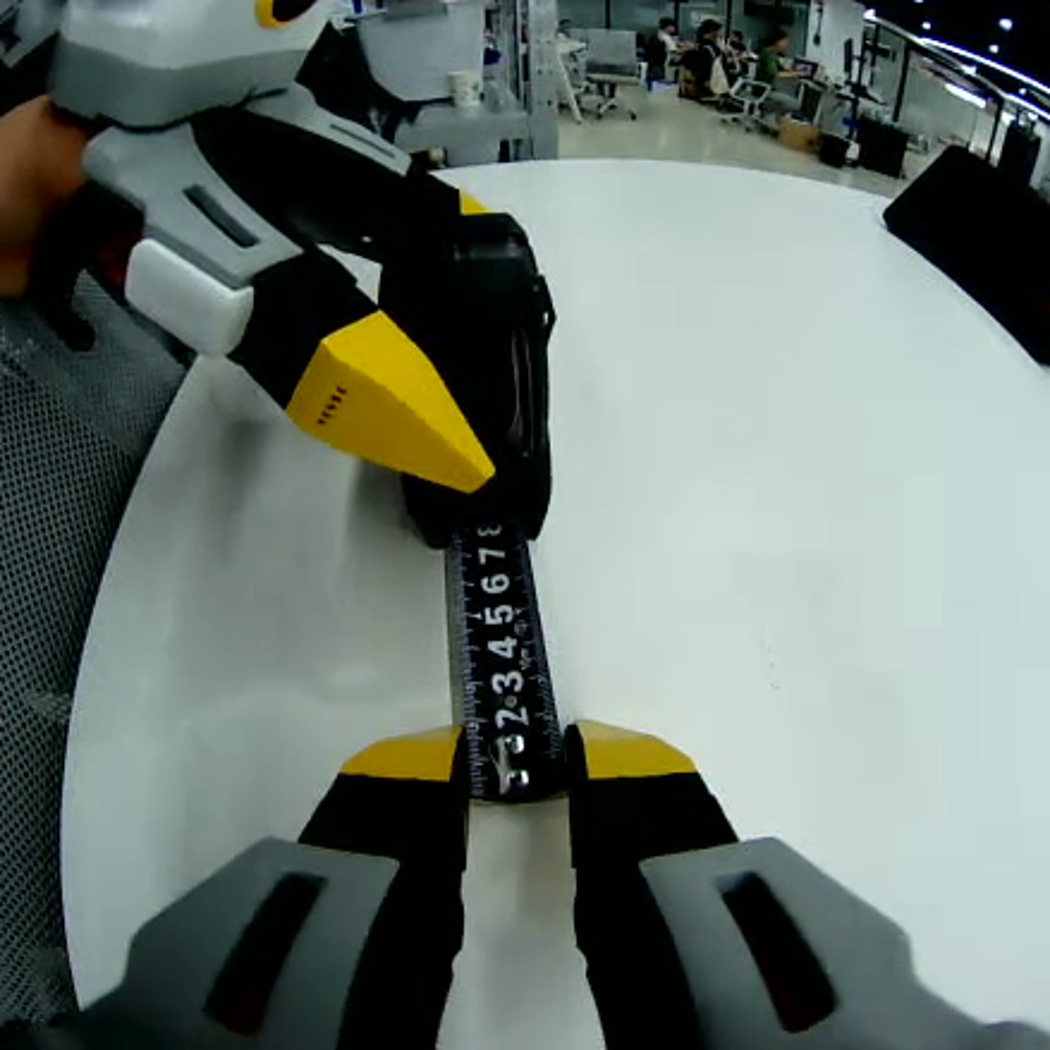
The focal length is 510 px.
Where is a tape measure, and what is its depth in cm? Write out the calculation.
Position in the image: (501, 680)
Endpoints: (455, 670), (545, 656)
Size in pixels = √((545 - 455)² + (670 - 656)²) = 91 px
Physical size ≈ 2.3 cm
Depth = focal length × physical size / size in pixels = 510 × 2.3 / 91 = 12.9 cm
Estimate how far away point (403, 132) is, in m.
0.75
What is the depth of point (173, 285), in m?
0.09
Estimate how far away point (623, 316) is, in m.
0.24
